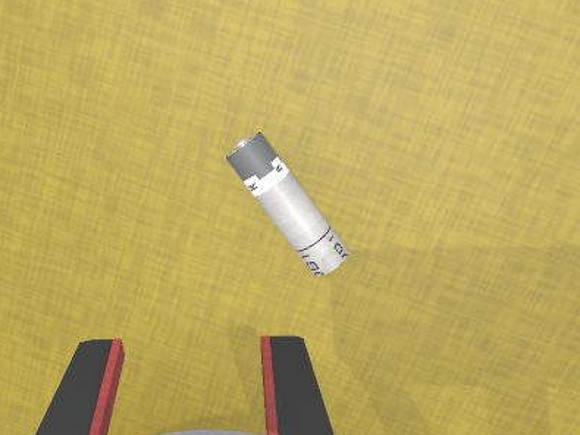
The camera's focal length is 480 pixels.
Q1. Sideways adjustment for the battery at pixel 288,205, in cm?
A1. right: 2.6cm

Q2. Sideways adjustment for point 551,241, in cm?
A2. right: 11.4cm

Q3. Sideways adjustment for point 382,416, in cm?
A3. right: 6.5cm

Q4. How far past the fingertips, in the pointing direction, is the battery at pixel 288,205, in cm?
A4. 6.0cm

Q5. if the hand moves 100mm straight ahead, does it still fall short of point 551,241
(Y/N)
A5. N

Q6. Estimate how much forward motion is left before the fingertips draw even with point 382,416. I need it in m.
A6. 0.041m

